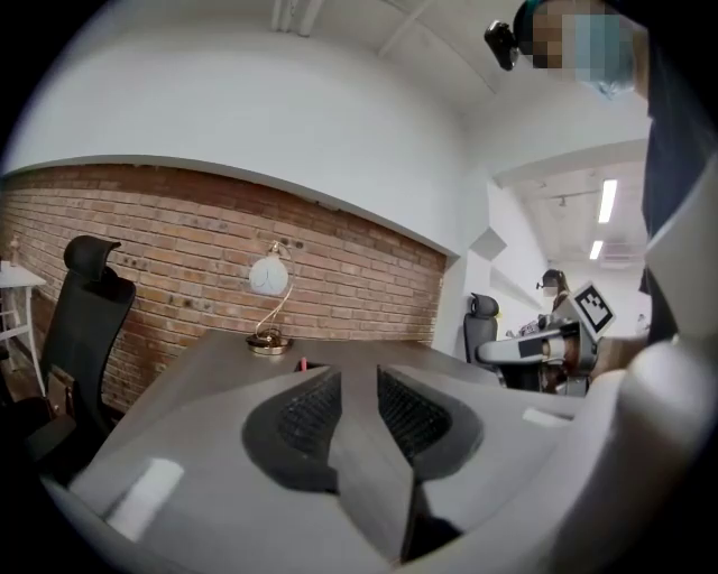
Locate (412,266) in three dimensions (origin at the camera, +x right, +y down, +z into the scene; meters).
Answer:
(0.337, -0.128, 1.085)

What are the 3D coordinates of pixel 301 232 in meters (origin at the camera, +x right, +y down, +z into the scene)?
(-0.285, -0.252, 0.756)

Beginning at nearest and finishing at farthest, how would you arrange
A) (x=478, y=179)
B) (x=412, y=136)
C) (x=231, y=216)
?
(x=231, y=216), (x=412, y=136), (x=478, y=179)

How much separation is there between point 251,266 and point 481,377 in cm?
111.4

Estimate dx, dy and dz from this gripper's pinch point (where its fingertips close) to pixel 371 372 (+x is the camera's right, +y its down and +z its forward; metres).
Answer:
(0.030, 0.260, 0.455)

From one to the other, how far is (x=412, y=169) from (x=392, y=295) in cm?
79.1

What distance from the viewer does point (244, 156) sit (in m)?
0.496

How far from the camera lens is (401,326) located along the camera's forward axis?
106.8 cm

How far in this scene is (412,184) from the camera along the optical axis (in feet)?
2.926

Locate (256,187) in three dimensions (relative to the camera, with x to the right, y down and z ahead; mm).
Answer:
(-482, -451, 640)

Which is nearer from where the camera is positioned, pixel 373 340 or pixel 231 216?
pixel 231 216

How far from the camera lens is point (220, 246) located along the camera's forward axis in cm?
59.4

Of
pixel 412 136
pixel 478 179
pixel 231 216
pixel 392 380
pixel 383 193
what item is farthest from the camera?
pixel 478 179

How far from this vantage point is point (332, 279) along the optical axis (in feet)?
2.758

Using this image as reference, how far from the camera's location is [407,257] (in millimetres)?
1064

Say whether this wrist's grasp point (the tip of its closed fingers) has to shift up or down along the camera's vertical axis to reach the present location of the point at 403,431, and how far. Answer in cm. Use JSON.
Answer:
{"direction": "down", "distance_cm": 2.4}

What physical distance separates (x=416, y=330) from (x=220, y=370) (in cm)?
110.6

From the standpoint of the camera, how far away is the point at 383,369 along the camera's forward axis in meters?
0.102

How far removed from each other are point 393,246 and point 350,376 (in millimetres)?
764

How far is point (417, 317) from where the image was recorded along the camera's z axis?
1.135 metres

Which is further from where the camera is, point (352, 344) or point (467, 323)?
point (467, 323)

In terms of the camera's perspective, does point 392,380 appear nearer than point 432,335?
Yes

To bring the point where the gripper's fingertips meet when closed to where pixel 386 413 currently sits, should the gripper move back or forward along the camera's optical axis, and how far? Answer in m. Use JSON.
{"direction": "back", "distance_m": 0.018}

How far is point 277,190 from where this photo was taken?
68.7cm

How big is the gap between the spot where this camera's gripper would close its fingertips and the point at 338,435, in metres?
0.293

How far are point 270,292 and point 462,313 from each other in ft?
3.853

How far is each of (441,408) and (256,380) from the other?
492mm
